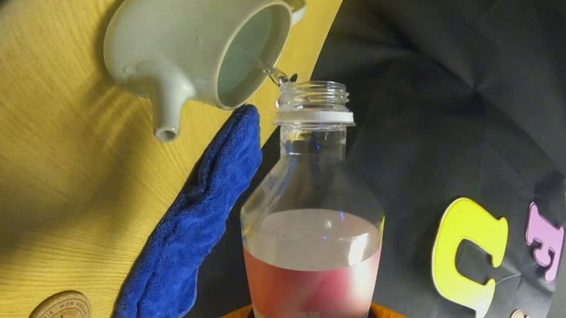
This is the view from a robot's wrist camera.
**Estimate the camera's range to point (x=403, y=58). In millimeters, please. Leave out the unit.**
554

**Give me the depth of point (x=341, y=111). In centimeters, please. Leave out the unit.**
9.5

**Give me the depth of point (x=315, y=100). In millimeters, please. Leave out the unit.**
95

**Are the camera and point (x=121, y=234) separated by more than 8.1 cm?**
Yes.

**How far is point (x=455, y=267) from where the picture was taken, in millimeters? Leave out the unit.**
465

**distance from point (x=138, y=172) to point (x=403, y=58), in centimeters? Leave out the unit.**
61.8

